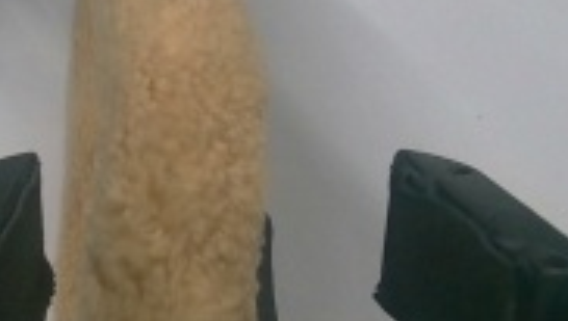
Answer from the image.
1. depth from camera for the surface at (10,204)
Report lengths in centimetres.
Somewhere near 8.0 centimetres.
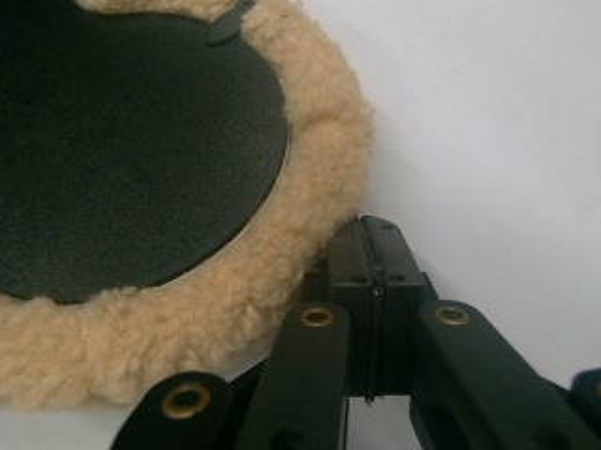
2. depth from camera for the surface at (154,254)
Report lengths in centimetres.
Somewhere near 9.8 centimetres.
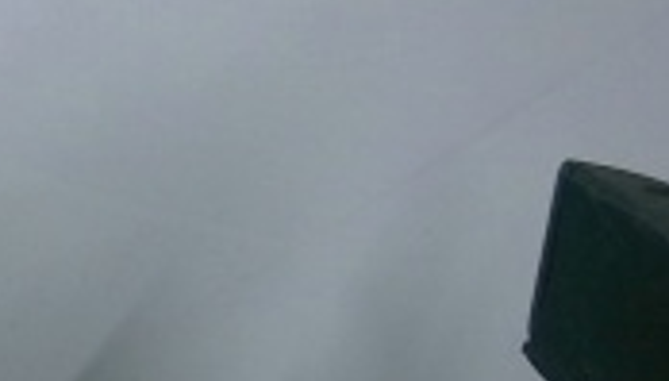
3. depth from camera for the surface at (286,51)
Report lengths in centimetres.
Somewhere near 16.4 centimetres.
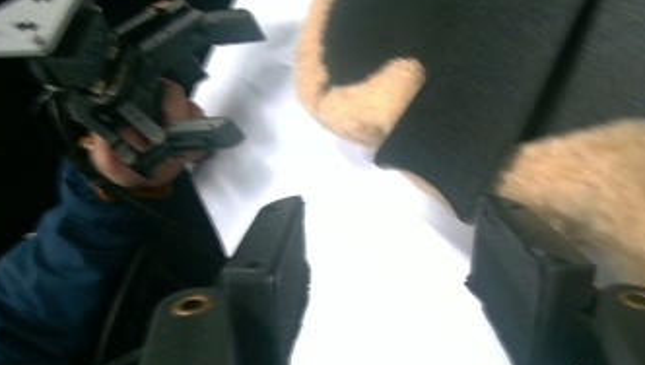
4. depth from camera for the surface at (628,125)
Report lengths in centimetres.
Somewhere near 8.5 centimetres.
